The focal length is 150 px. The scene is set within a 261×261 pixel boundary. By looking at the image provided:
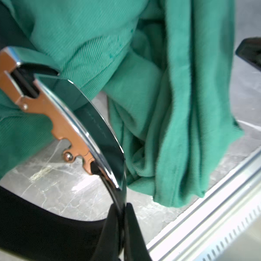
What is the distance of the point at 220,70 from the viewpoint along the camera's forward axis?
4.69 inches

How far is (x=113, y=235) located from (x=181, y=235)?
228 mm

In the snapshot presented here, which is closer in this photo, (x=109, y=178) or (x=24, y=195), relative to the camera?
(x=109, y=178)

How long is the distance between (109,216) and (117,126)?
11.1 centimetres

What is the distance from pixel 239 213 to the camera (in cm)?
28.0

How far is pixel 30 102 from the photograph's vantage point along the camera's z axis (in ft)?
0.21

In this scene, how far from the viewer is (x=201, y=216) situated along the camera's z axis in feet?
0.82

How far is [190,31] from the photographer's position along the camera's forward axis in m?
0.11

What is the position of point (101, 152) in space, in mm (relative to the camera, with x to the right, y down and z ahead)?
(-14, 10, 70)

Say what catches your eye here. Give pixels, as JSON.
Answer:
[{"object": "buckle", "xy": [98, 133]}]

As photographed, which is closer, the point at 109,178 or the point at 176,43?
the point at 109,178

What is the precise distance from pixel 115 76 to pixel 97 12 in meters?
0.05

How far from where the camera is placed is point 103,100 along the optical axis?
0.17 meters

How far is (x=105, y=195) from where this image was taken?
0.19 metres

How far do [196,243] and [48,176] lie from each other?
0.26m

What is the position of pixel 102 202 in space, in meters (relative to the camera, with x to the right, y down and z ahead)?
(-0.037, 0.086, 0.187)

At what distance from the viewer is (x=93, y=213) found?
0.606ft
